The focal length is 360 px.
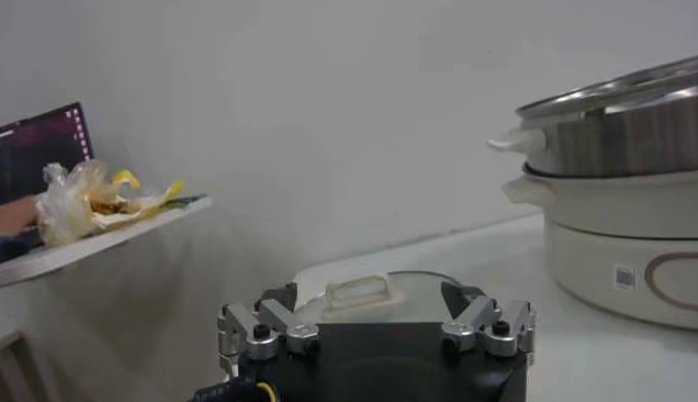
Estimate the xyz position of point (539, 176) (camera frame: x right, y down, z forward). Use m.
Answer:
(0.208, -0.027, 0.390)

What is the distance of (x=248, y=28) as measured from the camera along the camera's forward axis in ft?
2.349

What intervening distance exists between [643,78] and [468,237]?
0.357 meters

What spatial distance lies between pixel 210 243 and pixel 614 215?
0.774m

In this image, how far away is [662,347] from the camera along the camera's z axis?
0.306 m

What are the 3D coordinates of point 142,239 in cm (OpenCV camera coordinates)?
(-50.5, 9.5, 87.7)

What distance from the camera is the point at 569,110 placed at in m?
0.335

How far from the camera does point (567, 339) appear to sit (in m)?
0.348

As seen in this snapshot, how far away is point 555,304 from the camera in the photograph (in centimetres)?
40.6

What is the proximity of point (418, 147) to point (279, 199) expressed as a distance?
316 mm

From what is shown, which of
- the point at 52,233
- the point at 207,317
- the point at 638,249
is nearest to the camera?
the point at 638,249

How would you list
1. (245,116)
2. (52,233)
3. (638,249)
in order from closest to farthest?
(638,249), (52,233), (245,116)

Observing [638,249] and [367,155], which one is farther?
[367,155]

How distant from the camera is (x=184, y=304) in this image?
2.945 feet

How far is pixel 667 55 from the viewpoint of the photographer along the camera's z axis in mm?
613

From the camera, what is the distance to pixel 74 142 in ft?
2.386

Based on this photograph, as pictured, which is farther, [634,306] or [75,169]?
[75,169]

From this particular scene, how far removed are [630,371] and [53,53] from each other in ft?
3.677

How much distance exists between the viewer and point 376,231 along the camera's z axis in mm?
769

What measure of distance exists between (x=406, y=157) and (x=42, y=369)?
47.29 inches

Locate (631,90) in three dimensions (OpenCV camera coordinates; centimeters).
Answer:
(22.8, -8.9, 28.7)

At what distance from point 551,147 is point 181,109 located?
2.348ft

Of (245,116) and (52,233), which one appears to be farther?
(245,116)
